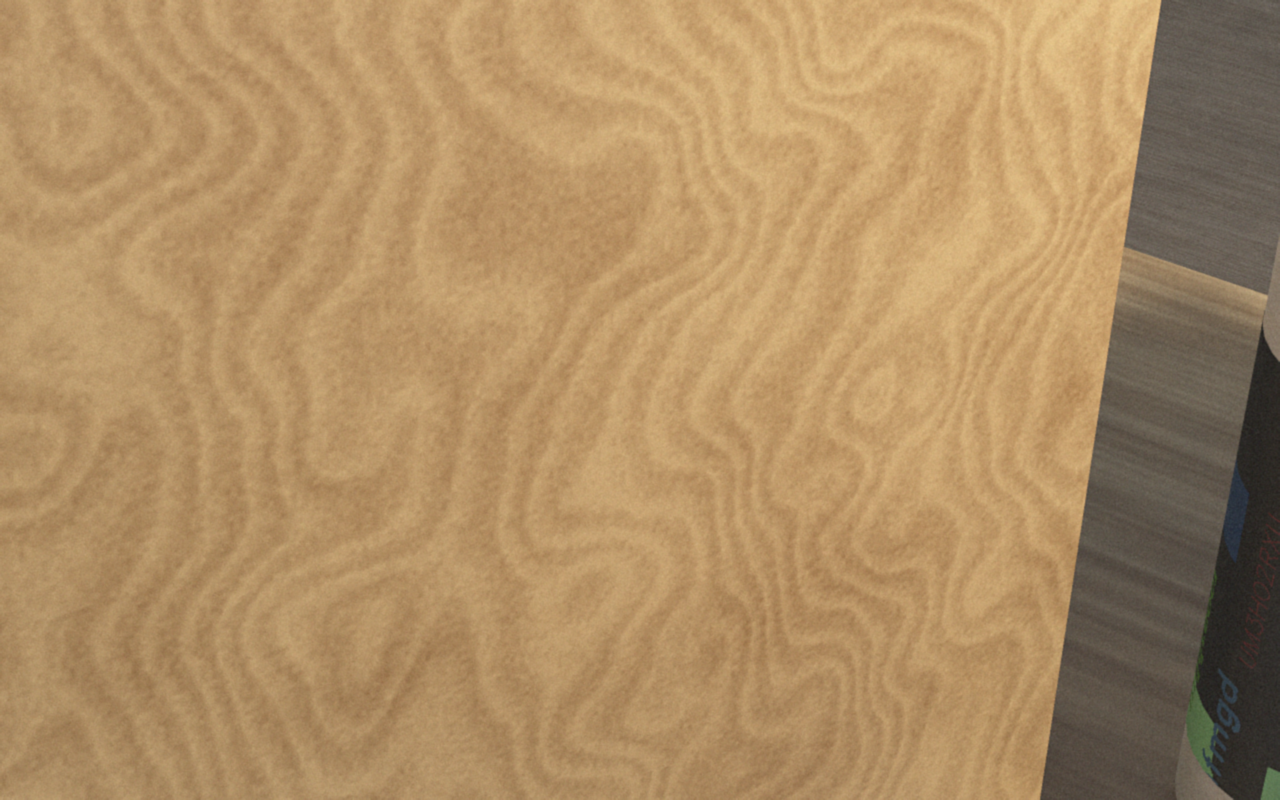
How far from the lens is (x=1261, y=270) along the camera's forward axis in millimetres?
2309

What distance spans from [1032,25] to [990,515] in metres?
0.085

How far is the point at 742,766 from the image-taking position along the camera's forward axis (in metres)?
0.368

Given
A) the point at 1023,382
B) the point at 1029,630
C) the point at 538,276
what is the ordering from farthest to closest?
the point at 1029,630
the point at 1023,382
the point at 538,276

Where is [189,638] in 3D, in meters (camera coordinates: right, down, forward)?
(-0.055, 0.029, 0.289)

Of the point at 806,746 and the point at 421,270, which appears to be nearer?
the point at 421,270

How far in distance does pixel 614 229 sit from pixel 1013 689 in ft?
0.469

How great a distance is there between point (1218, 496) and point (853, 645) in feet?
0.633

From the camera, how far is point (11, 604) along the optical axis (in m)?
0.271

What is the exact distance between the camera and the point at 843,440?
34.6cm

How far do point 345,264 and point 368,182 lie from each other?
0.010 metres

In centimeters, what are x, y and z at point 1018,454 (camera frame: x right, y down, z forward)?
(6.0, 0.9, 37.3)

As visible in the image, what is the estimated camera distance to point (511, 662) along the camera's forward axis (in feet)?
1.069

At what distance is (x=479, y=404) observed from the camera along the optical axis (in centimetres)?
30.0

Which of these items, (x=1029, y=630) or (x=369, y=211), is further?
(x=1029, y=630)

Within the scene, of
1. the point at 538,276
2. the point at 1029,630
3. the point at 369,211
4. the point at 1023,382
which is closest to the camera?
the point at 369,211

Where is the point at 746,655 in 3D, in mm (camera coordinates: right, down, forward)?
(16, 38, 356)

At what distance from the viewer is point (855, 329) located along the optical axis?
336 mm

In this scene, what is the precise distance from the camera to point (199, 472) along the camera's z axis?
0.278m

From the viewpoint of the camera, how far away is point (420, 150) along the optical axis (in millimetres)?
275

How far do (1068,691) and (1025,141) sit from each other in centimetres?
17.2

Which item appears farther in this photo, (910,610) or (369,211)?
(910,610)

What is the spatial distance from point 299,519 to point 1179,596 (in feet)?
0.876
